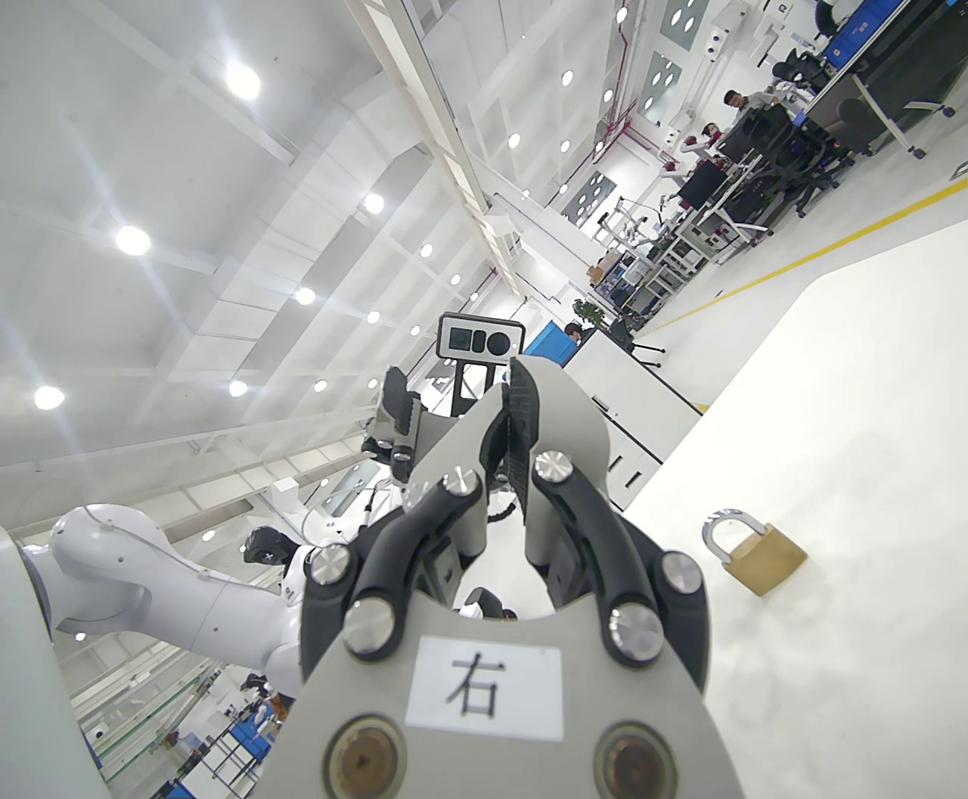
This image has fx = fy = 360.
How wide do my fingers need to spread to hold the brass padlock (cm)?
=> Approximately 4.3 centimetres
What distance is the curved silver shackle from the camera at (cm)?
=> Approximately 24.5 centimetres
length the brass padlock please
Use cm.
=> Approximately 6.3 centimetres
